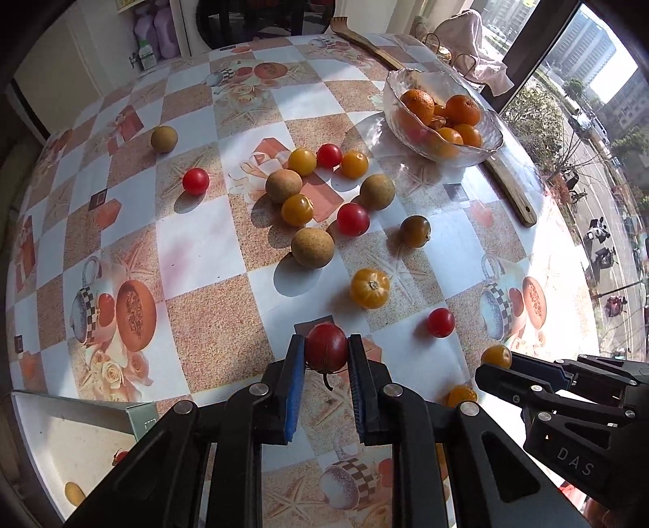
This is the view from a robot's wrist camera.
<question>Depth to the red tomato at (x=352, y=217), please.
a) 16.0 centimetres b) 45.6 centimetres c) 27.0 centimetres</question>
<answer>a) 16.0 centimetres</answer>
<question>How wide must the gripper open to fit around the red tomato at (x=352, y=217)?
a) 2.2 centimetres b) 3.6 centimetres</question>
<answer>a) 2.2 centimetres</answer>
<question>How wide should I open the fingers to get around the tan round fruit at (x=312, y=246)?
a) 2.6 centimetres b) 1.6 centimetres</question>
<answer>a) 2.6 centimetres</answer>
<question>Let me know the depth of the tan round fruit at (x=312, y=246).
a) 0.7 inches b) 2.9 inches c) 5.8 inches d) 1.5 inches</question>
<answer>c) 5.8 inches</answer>
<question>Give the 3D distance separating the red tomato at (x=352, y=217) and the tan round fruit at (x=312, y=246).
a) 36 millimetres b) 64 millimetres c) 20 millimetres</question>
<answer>a) 36 millimetres</answer>
